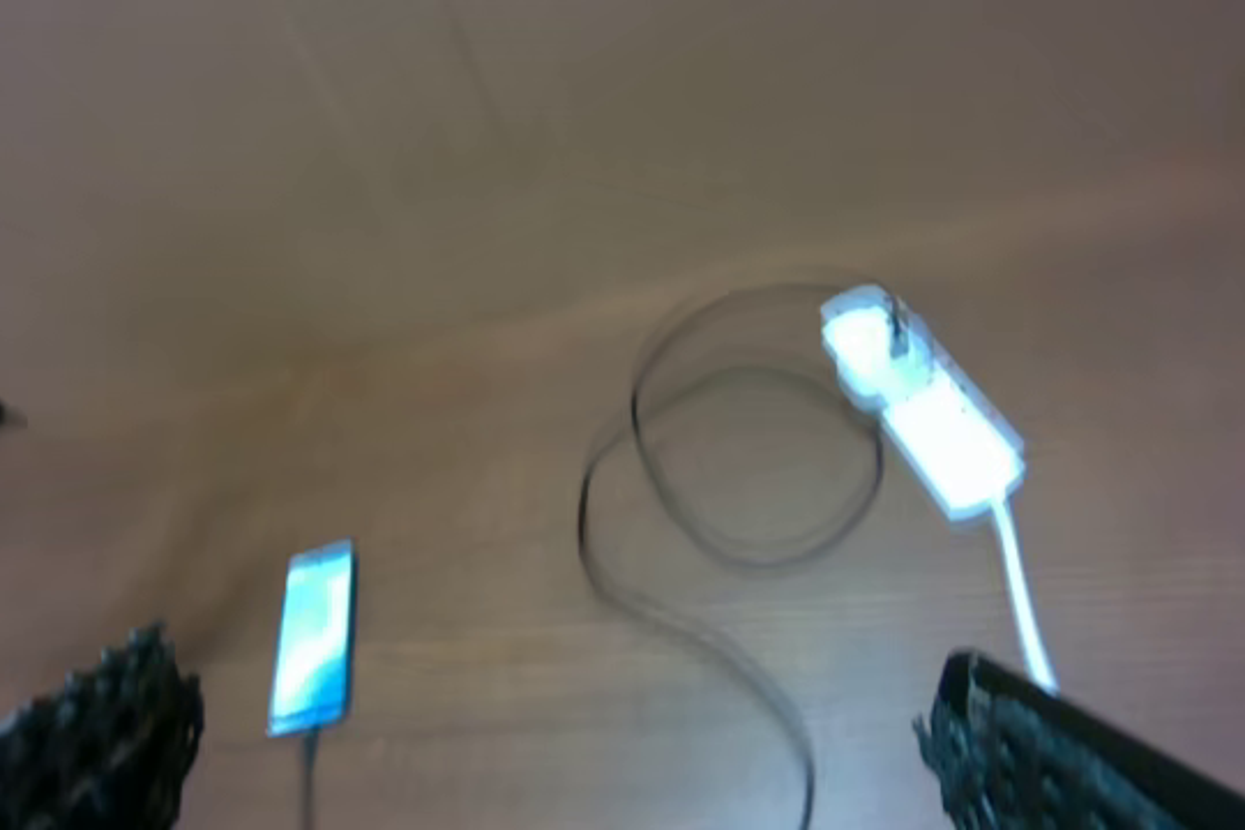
Operator: distance from camera to the phone at column 312, row 669 in mm?
Robot: 661 millimetres
Operator: I'm curious how long the phone at column 312, row 669 is. Use mm.
Robot: 172 millimetres
